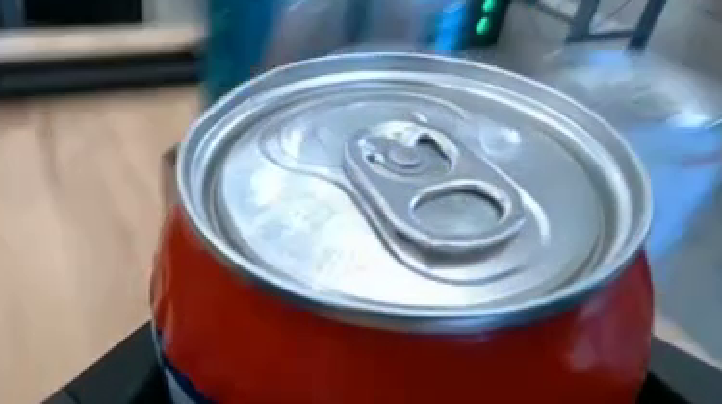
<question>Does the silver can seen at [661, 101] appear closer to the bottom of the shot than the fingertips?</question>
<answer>No.</answer>
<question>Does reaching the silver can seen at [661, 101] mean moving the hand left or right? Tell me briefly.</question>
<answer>Right, that's it.</answer>
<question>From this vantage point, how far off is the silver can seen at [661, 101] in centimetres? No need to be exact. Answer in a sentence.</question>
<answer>It's 19 centimetres away.</answer>
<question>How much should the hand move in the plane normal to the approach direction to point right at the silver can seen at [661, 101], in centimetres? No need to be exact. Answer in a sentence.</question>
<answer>Go 9 centimetres to the right and 3 centimetres up.</answer>
